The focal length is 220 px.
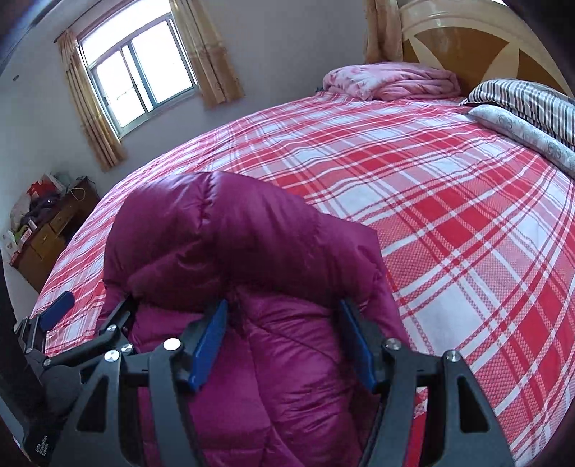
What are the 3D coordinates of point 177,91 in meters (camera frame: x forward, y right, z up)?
(1.492, -0.951, 1.416)

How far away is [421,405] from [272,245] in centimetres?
12.7

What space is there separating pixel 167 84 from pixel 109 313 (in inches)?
86.73

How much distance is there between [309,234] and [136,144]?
7.447 ft

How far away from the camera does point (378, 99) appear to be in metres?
0.603

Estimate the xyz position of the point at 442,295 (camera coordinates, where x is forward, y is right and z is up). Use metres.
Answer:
(0.127, 0.118, -0.037)

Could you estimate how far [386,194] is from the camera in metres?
0.227

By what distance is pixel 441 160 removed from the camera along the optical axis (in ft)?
0.804

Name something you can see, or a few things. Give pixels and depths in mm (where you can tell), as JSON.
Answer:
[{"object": "jacket", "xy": [230, 230], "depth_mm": 99}, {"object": "headboard", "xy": [467, 40]}]

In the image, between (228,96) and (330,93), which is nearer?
(330,93)

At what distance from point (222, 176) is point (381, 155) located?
281mm

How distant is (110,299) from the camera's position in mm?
133

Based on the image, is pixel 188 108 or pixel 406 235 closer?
pixel 406 235

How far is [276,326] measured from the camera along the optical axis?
0.102 metres

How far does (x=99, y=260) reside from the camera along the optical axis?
1.169 feet

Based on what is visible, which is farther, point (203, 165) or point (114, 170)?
point (114, 170)

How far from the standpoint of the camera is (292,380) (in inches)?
3.32

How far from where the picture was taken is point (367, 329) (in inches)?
3.26
